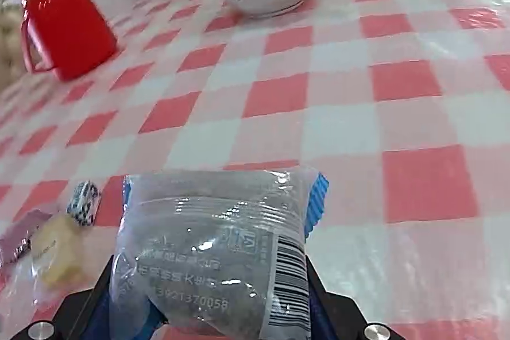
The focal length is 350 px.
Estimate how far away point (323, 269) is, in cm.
16.8
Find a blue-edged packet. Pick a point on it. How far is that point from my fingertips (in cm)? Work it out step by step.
Where the fingertips would meet: pixel (212, 272), depth ≈ 12.9 cm
Blue-edged packet: pixel (208, 248), depth ≈ 9.5 cm
Forward = object depth - fingertip depth = 9.5 - 12.9 = -3.4 cm
Right of the fingertips ≈ -0.1 cm
Down from the fingertips ≈ -1.7 cm
Straight-line distance = √(forward² + right² + down²) = √((-3.4)² + (-0.1)² + (-1.7)²) = 3.8 cm
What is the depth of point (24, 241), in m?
0.265
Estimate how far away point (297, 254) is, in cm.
9.4
